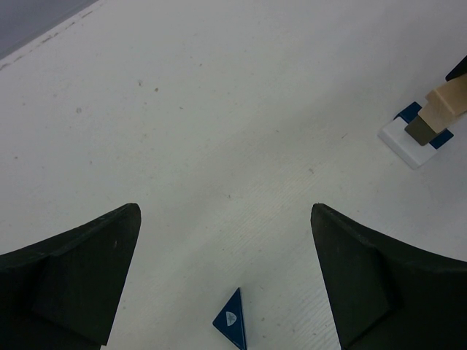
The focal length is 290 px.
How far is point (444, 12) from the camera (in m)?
0.410
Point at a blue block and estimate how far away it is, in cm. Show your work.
Position in the image: (229, 324)
Edges: (213, 322), (243, 318)
Size in the image = sqrt((243 - 213)^2 + (322 - 318)^2) = 30 px
Real size ≈ 2.8 cm
Distance from the camera = focal length * real size / size in the image = 290 * 2.8 / 30 = 27.1 cm
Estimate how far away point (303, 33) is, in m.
0.408
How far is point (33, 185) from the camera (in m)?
0.348
